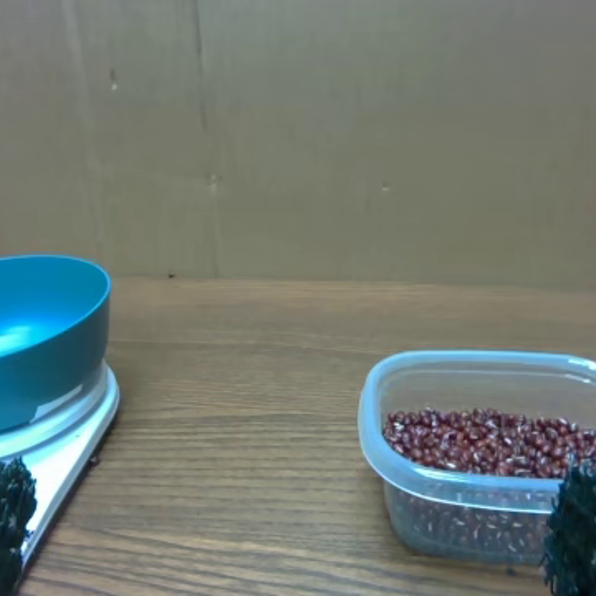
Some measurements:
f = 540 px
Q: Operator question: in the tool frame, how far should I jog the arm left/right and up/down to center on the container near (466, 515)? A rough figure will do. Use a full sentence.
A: To line the gripper up with the container near (466, 515) in its own frame, it should move 0.08 m right and 0.13 m down.
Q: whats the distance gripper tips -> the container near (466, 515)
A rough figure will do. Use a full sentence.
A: The container near (466, 515) lies roughly 0.19 m from the fingertips.
